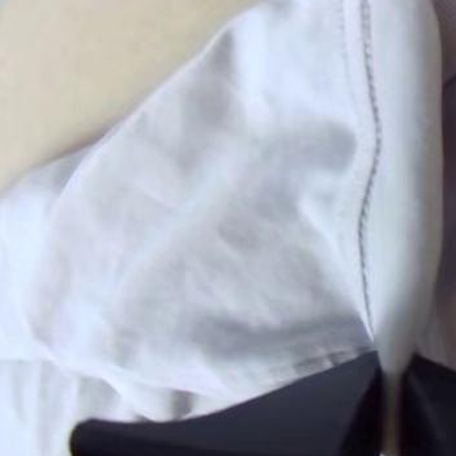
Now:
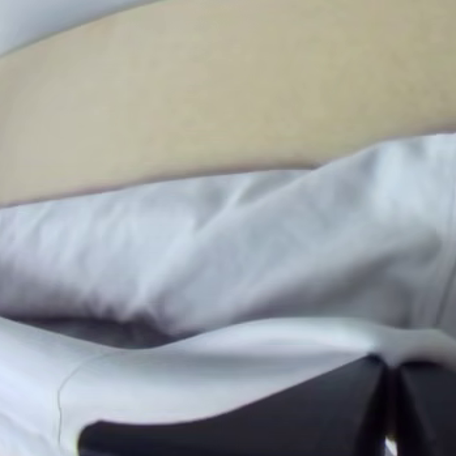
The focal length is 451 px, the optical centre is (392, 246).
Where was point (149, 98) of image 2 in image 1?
[28, 80]
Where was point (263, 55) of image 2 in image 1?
out of view
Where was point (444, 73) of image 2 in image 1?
out of view
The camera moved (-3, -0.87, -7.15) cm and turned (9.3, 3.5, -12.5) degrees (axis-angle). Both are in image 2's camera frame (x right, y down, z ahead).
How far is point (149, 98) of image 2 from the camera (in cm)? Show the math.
In image 1: (28, 80)
Lens distortion: too large to triangulate
Estimated depth: about 24.4 cm
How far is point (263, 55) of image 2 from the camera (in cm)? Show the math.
In image 1: out of view, so can't triangulate
Estimated depth: about 23.6 cm
